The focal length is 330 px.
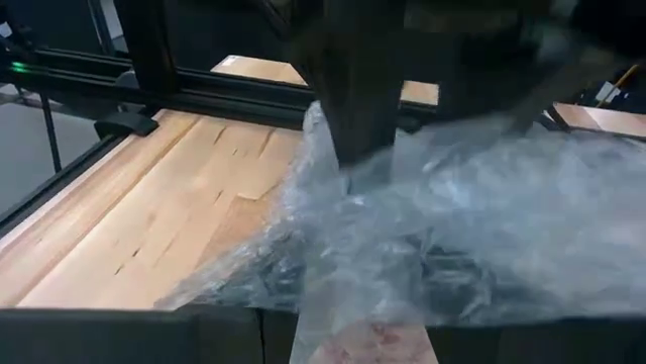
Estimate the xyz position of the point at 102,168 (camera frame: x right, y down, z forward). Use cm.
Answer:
(-20.2, -1.5, 29.7)

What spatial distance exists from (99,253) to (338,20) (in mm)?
233

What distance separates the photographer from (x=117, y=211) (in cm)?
26.0

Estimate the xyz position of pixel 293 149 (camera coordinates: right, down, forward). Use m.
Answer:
(-0.034, -0.037, 0.339)

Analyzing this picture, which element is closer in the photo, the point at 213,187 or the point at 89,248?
the point at 89,248

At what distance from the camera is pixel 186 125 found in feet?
1.168

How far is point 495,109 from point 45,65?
51.7cm

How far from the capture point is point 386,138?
11.9cm

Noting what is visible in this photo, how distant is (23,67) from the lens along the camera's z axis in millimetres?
399

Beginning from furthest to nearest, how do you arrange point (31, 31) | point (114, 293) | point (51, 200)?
point (31, 31), point (51, 200), point (114, 293)

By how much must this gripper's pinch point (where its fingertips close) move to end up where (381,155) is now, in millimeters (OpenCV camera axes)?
(9, -29, 12)

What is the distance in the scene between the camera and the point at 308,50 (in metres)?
0.104

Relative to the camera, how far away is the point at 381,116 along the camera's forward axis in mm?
113

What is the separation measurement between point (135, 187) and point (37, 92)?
24.5 cm

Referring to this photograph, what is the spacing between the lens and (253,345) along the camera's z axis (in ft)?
0.175

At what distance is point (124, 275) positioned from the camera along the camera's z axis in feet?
0.716

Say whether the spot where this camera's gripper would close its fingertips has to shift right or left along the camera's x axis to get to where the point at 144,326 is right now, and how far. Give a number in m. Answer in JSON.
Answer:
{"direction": "left", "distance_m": 0.030}

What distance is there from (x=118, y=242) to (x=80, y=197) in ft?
0.218

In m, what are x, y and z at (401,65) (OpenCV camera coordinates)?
(0.024, -0.038, 0.104)

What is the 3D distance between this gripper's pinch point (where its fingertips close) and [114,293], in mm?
183

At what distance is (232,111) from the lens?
369 millimetres

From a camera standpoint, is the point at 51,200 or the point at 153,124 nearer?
the point at 51,200

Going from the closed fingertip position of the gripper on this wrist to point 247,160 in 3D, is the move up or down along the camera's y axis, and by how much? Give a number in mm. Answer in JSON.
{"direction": "up", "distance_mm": 43}

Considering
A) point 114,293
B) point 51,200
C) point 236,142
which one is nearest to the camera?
point 114,293

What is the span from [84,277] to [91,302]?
0.022 metres

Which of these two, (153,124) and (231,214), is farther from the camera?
(153,124)
